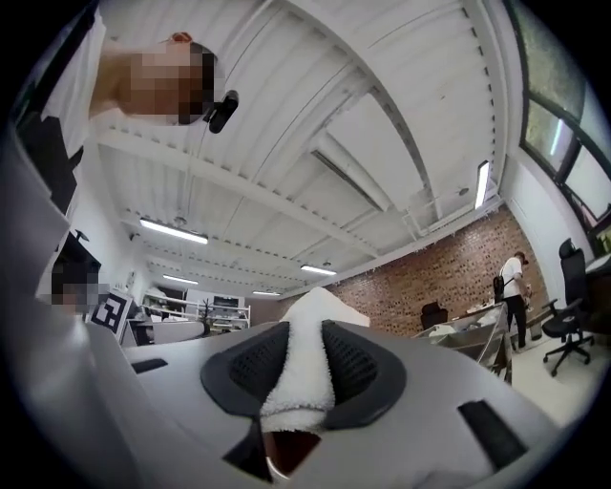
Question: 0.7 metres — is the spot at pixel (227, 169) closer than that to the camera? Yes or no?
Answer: no

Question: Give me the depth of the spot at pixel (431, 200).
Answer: approximately 2.14 metres

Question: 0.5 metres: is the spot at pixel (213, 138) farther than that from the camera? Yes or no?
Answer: yes

